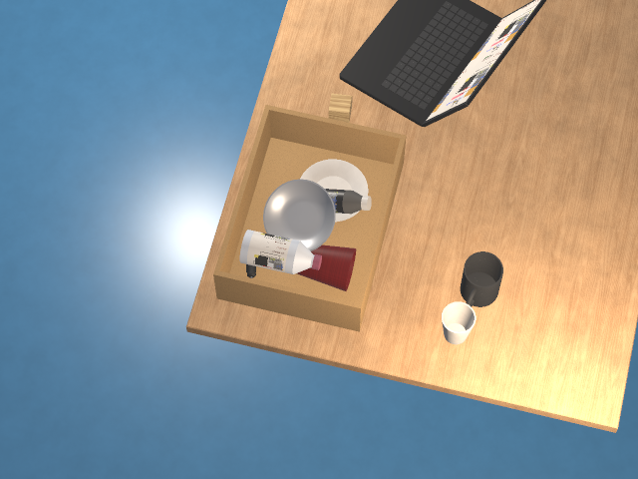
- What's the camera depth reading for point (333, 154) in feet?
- around 11 feet
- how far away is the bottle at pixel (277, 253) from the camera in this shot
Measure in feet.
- around 10 feet
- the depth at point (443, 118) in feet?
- around 11 feet
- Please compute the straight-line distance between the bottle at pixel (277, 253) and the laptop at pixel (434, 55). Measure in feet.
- around 2 feet
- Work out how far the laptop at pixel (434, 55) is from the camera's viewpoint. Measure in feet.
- around 12 feet
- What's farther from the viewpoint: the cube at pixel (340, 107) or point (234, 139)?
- point (234, 139)
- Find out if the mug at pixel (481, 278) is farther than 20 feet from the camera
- no
